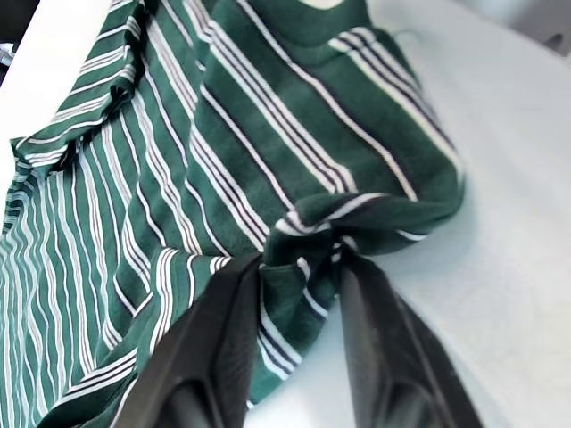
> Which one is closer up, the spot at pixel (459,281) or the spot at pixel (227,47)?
The spot at pixel (459,281).
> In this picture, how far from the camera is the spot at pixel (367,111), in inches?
3.7in.
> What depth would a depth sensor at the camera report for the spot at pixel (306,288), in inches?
3.5in.
